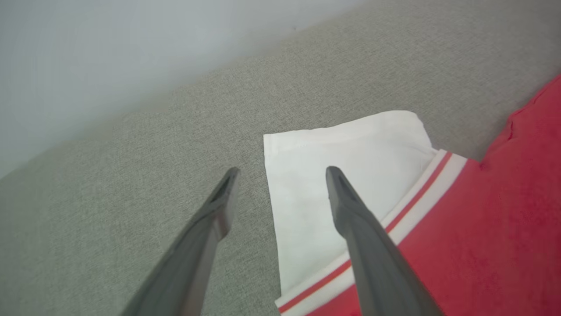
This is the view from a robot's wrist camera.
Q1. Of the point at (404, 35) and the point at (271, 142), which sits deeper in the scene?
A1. the point at (404, 35)

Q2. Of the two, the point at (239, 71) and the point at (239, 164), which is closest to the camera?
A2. the point at (239, 164)

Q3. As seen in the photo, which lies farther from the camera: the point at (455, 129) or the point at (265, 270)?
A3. the point at (455, 129)

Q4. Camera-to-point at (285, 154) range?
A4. around 18.6cm

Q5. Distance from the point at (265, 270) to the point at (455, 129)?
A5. around 20.6cm

